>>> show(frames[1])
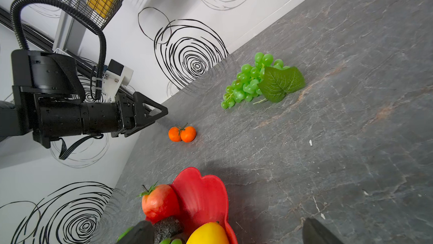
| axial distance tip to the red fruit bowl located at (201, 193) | 6.4 in |
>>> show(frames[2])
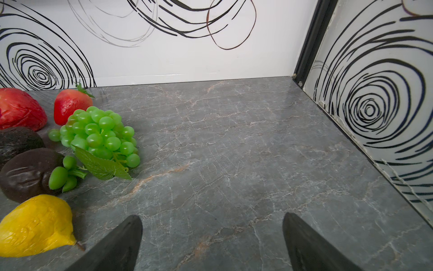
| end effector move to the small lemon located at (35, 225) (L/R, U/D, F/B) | 6.2 in left, then 1.7 in down, then 1.1 in forward |
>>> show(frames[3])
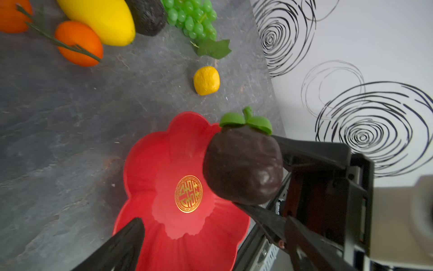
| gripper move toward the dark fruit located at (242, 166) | 0.7 in right, then 1.3 in up, then 0.5 in forward |
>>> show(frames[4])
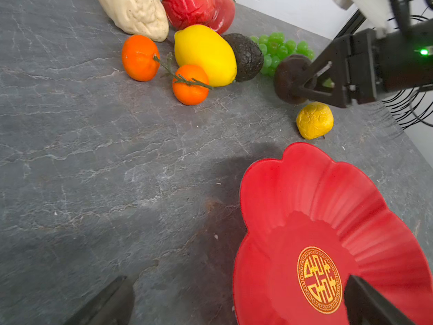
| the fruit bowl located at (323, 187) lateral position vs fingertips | 4.1 in right |
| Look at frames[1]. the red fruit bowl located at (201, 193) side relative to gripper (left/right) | left |
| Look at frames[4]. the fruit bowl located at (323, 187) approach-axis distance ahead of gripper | 6.8 in |
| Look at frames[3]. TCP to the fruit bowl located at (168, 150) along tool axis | 5.8 in |
